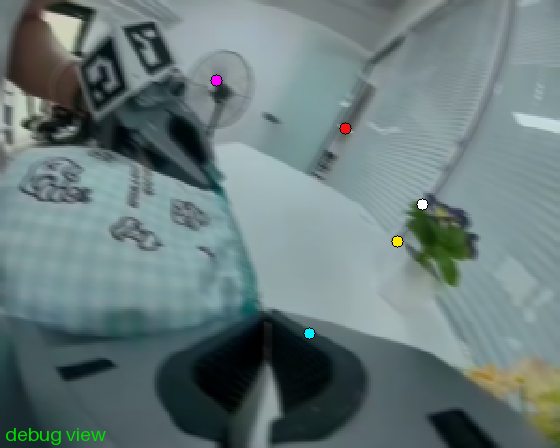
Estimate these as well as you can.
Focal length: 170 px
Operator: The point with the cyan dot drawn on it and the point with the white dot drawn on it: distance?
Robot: 215 mm.
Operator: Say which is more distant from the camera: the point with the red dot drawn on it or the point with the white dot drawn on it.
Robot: The point with the red dot drawn on it.
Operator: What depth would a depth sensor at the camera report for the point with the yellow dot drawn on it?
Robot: 492 mm.
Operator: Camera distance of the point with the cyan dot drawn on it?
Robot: 76 mm.
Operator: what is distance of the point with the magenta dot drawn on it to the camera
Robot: 1333 mm.
